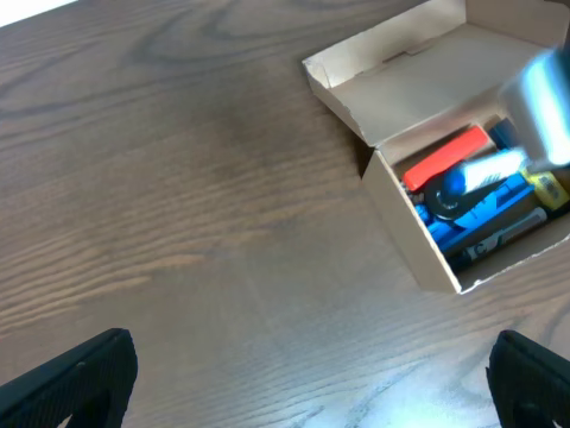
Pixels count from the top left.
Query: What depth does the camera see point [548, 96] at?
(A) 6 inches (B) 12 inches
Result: (A)
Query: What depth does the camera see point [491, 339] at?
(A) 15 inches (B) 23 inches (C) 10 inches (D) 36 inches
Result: (A)
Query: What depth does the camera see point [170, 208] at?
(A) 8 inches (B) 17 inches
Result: (B)
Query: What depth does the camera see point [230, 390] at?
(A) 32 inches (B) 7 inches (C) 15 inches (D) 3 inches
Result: (C)
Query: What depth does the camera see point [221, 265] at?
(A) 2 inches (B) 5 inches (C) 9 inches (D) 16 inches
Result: (D)
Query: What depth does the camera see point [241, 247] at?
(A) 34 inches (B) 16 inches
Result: (B)
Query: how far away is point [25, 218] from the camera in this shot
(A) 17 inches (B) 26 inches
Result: (A)
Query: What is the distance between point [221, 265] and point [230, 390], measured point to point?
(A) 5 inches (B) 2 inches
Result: (A)
